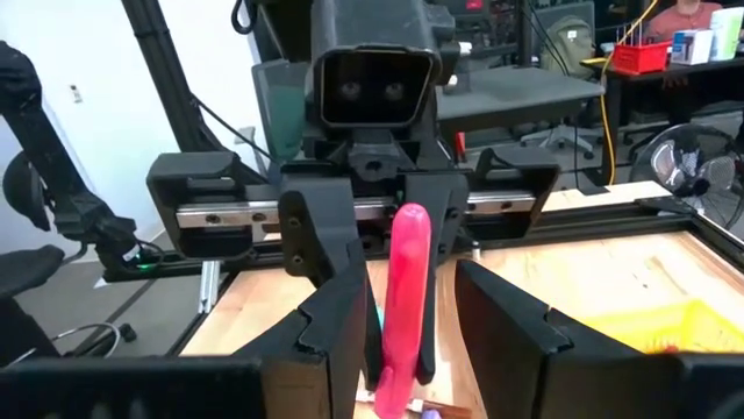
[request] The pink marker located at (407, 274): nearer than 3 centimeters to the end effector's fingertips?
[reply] Yes
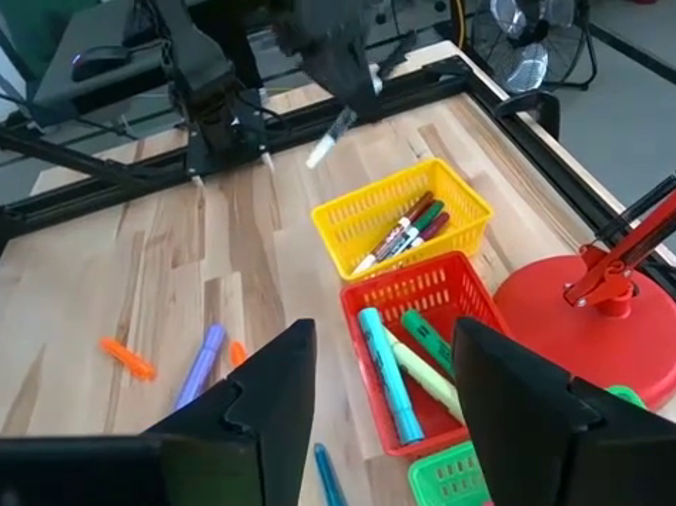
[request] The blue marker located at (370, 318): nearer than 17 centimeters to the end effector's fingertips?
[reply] No
